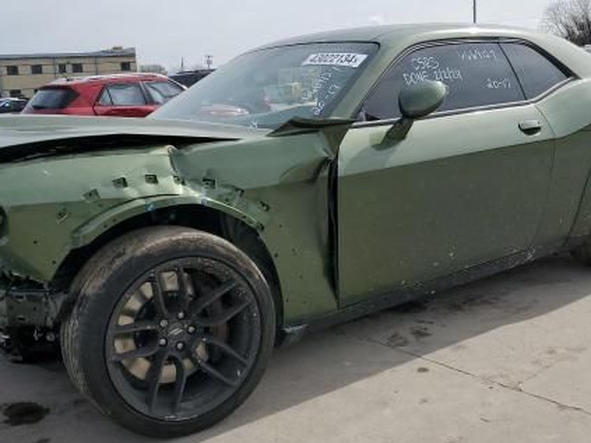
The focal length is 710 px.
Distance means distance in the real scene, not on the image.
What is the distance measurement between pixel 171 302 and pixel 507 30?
262cm

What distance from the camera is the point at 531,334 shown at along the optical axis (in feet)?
12.0

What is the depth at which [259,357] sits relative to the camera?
2843 millimetres

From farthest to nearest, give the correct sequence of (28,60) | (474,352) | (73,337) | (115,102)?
1. (28,60)
2. (115,102)
3. (474,352)
4. (73,337)

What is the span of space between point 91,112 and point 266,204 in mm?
9729

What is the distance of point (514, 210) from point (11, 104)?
107 feet

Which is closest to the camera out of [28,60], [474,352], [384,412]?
[384,412]

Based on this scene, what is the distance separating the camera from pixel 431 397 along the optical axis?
118 inches

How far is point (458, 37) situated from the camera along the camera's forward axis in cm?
376

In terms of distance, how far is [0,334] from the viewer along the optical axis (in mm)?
2660

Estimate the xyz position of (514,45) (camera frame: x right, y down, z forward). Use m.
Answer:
(1.25, -1.01, 4.05)

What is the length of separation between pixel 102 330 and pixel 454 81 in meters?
2.20

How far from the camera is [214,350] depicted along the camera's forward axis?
2832 mm

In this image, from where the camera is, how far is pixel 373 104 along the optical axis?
3248 mm

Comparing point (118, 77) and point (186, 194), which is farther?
point (118, 77)

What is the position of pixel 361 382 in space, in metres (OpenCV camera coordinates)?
(0.29, 0.72, 3.19)

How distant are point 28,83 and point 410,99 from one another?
81.6m

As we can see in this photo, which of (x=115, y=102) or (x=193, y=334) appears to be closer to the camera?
(x=193, y=334)

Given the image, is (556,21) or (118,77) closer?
(118,77)

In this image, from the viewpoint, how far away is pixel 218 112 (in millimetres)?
3532

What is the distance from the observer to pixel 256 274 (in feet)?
9.12

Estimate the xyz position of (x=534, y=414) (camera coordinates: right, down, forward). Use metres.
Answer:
(0.95, 0.76, 2.83)

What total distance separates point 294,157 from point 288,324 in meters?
0.71
